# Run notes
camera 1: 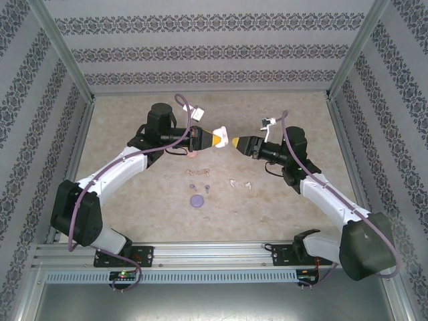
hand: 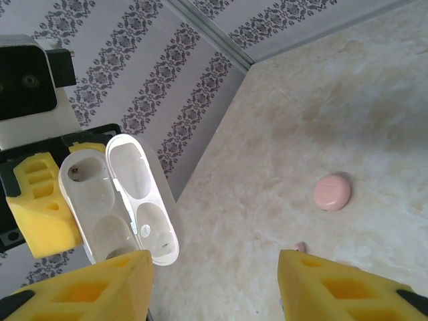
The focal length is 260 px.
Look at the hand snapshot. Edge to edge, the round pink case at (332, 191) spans 0.046 m.
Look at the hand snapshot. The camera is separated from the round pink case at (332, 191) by 0.335 m.
